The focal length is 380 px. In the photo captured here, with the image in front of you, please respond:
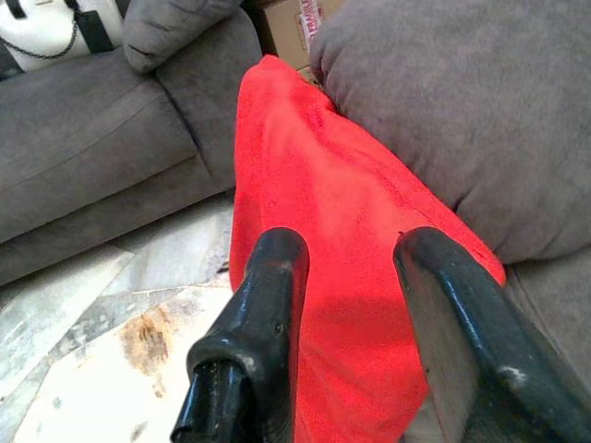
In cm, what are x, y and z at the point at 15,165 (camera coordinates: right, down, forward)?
(-59.4, -11.0, 79.7)

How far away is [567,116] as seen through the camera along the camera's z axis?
21.9 centimetres

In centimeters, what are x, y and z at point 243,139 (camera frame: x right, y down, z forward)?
(-4.7, -7.2, 35.0)

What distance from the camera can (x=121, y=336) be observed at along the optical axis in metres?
0.875

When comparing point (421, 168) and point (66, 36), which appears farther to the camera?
point (66, 36)

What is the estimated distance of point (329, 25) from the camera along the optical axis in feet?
1.067

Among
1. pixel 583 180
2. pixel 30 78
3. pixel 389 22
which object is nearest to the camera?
pixel 583 180

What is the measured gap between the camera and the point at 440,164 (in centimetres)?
23.3

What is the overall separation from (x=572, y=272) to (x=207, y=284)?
0.782 m

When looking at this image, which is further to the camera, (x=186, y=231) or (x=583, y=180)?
(x=186, y=231)

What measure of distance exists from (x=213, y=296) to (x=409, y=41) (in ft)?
2.444

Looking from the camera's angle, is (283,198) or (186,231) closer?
(283,198)

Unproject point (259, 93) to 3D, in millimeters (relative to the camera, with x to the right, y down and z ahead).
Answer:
(-33, -116, 350)

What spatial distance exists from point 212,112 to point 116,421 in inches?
26.55

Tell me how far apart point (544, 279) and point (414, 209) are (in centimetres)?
13.6

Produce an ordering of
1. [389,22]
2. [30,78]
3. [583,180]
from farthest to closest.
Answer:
[30,78] > [389,22] > [583,180]

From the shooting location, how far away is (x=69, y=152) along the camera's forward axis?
801 mm

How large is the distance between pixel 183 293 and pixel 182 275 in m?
0.058

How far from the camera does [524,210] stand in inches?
8.96

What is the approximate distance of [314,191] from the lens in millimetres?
223

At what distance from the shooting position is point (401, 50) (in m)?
0.255

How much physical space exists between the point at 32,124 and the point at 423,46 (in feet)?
2.786

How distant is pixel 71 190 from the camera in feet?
2.783
